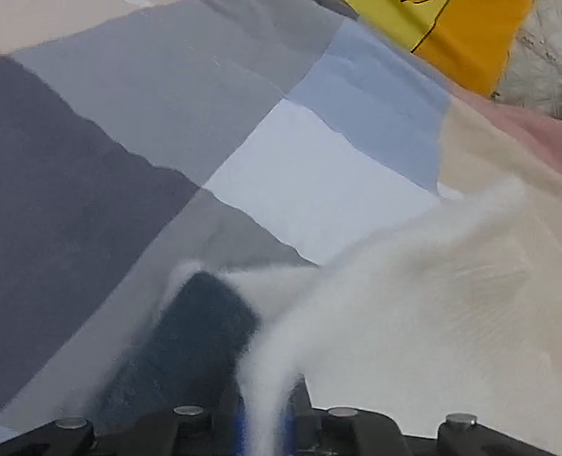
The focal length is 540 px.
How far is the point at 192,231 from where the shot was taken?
0.273m

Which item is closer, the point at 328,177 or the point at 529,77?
the point at 328,177

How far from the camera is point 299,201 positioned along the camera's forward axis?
346 mm

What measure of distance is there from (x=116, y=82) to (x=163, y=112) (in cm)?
4.3

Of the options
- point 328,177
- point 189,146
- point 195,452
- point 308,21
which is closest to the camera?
point 195,452

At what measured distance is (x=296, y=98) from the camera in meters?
0.472

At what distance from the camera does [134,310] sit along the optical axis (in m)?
0.219

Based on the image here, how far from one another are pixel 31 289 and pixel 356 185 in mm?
262

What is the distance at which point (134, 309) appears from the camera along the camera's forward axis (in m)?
0.219

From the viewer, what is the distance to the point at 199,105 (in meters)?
0.380

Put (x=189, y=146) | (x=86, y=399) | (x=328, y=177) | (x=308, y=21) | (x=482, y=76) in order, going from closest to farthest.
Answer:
(x=86, y=399) < (x=189, y=146) < (x=328, y=177) < (x=308, y=21) < (x=482, y=76)

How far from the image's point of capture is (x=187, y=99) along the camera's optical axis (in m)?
0.380

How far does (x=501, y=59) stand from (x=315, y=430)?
88.6 centimetres

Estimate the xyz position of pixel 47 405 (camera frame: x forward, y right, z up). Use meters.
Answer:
(0.166, -0.081, -0.060)

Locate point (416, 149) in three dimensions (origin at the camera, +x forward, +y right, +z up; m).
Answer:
(0.524, 0.135, 0.079)

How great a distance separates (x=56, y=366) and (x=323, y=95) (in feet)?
1.292

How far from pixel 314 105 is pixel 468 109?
280mm

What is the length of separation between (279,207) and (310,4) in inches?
16.05

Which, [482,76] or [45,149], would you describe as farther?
[482,76]

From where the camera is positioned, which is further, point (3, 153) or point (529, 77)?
point (529, 77)

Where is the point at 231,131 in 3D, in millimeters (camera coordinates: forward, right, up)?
(372, -35, 68)

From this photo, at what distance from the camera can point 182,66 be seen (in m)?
0.420

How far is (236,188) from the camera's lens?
0.323 metres
